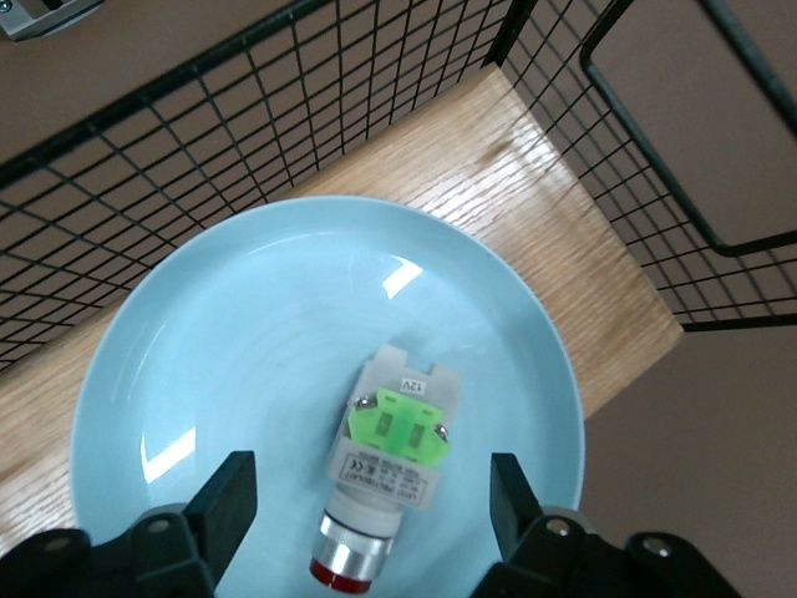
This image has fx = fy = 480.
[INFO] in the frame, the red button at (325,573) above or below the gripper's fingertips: below
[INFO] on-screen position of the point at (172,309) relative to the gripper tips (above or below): above
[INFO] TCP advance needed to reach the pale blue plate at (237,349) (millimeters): 28
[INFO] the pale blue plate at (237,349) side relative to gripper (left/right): left
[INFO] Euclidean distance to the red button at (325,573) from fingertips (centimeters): 3
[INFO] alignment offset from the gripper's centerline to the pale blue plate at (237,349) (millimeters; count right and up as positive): (-54, 42)
